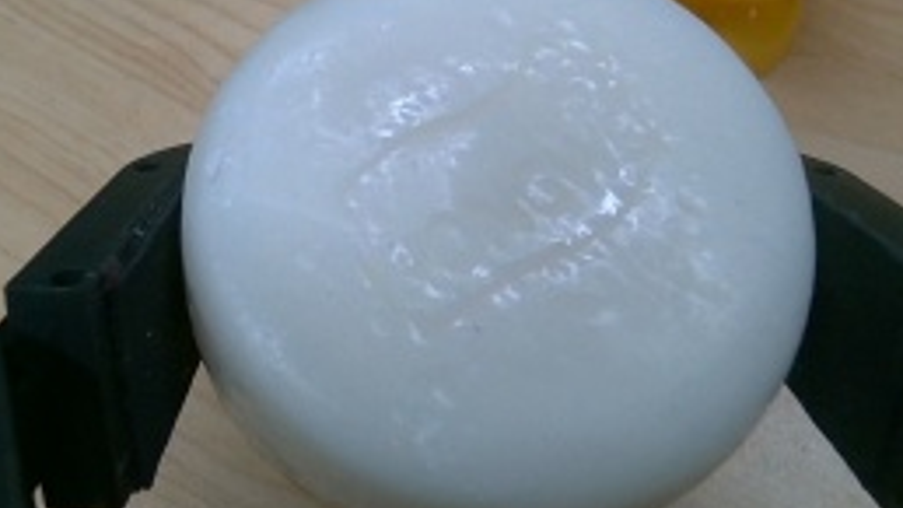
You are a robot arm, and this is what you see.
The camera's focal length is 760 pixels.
Input: teleop here, will the round white soap bar fit between the pads at 4.8 cm open? Write 1 for yes and 0 for no.
Output: 0
Input: What's the depth of the round white soap bar in this frame? Give it in centimetres. No need to be exact.
Output: 7
